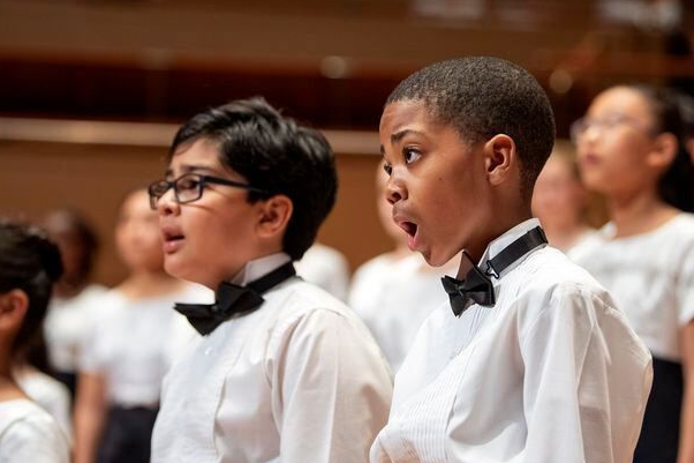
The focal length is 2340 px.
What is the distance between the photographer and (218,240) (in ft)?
14.7

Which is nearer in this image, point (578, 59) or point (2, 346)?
point (2, 346)

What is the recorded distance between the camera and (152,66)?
14.9m

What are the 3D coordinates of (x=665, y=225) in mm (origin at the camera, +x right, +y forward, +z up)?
(765, 5617, 14)

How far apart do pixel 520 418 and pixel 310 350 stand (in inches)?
31.4

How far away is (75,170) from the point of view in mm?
14259

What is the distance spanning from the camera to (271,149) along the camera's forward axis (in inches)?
180

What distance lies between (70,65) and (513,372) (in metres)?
11.8

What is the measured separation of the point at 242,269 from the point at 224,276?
0.13ft

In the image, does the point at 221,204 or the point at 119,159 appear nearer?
the point at 221,204

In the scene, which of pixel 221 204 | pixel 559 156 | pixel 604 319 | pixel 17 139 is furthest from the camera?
pixel 17 139

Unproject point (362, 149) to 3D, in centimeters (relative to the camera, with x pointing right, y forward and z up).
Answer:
(10, 1446, 51)

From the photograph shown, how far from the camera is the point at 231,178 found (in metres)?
4.51

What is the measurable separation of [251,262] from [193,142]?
11.3 inches

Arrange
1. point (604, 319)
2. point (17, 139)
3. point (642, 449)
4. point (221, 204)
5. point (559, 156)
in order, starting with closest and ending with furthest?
point (604, 319)
point (221, 204)
point (642, 449)
point (559, 156)
point (17, 139)

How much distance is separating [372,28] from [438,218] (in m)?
14.3

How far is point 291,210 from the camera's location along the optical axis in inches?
181

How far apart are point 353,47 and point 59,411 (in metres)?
10.4

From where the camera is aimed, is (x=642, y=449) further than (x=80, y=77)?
No

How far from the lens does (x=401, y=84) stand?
3766 mm

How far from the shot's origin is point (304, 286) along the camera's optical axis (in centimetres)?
443

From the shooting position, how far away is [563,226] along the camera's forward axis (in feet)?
26.8

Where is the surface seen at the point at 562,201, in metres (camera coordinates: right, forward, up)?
(0.75, 8.22, 0.11)
